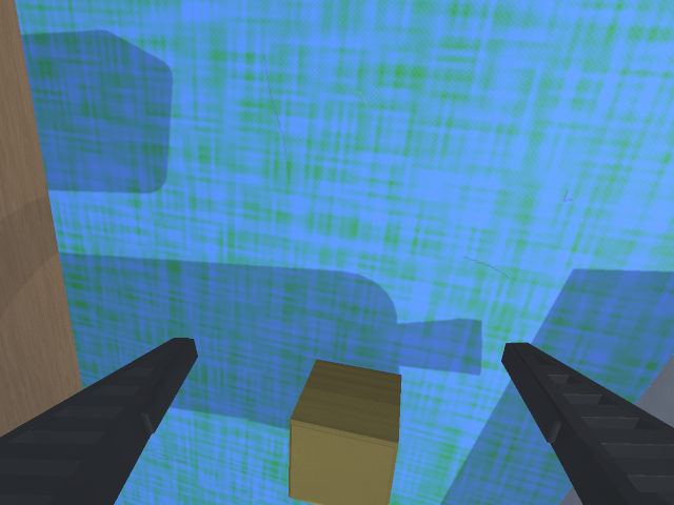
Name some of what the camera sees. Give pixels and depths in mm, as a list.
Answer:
- cube (344,436): 100 mm

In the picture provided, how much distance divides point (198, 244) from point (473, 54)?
0.110 meters

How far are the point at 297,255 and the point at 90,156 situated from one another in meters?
0.088

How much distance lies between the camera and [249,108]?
10.9 centimetres

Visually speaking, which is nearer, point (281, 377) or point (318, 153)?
point (318, 153)

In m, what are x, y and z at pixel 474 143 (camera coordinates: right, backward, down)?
(0.040, -0.098, -0.032)

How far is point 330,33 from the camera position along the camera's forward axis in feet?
0.320

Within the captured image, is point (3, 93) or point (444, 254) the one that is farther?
point (3, 93)

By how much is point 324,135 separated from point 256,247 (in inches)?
1.86

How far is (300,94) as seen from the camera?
0.104 metres

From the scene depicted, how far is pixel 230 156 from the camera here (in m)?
0.115

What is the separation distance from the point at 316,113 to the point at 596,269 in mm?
98

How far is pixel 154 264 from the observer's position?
0.136 m

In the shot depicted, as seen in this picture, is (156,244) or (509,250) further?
(156,244)

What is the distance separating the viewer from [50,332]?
3.703ft

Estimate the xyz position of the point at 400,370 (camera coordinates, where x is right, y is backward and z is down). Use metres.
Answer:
(0.024, -0.127, 0.045)

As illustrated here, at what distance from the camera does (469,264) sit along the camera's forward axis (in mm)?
109

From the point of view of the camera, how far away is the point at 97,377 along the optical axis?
0.164 metres
